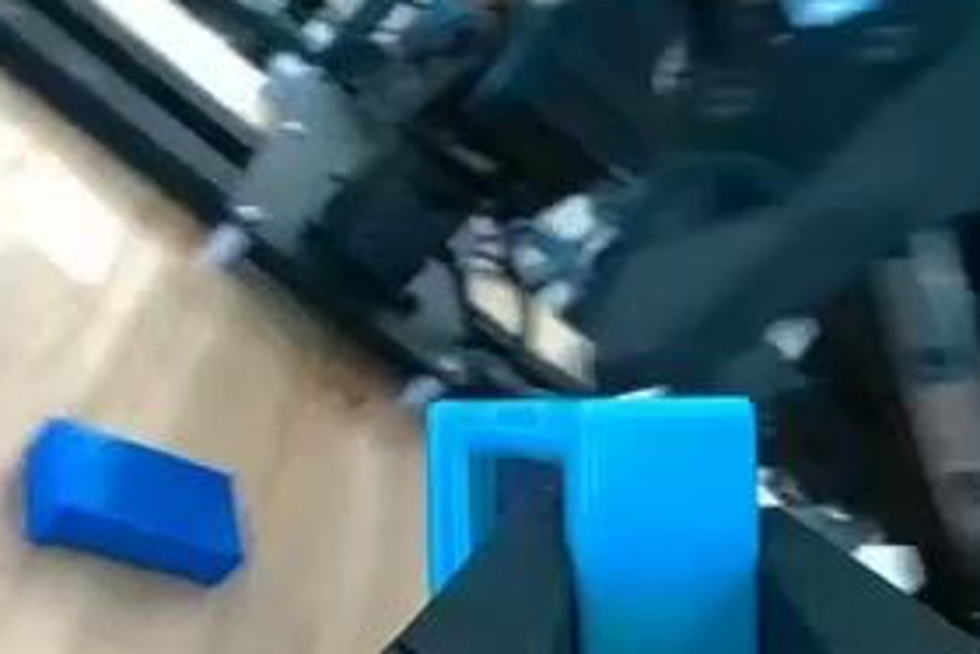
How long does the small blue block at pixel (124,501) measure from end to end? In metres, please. ~0.06 m.
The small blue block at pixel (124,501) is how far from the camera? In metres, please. ~0.32 m.
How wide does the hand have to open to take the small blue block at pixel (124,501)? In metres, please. ~0.03 m.
